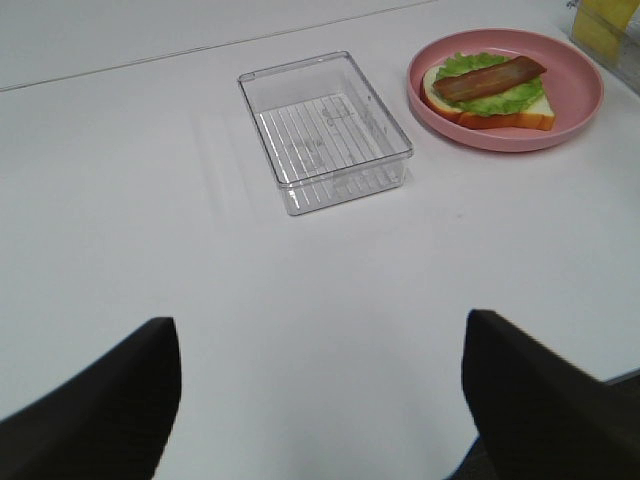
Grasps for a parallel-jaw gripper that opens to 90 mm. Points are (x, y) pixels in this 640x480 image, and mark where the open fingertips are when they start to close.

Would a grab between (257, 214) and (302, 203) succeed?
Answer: No

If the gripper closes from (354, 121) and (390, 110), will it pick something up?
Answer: Yes

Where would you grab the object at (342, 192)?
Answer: [[239, 149], [279, 141]]

